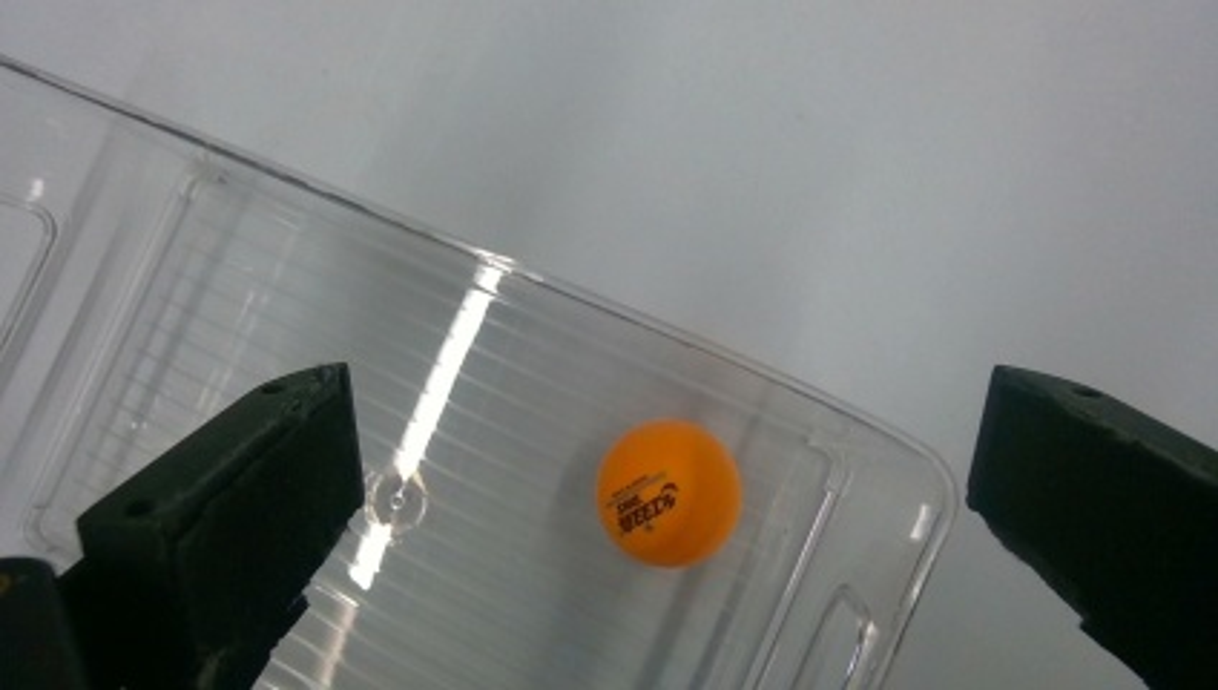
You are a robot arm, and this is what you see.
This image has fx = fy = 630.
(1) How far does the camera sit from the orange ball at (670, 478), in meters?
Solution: 0.159 m
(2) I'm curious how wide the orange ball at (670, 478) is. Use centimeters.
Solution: 3.8 cm
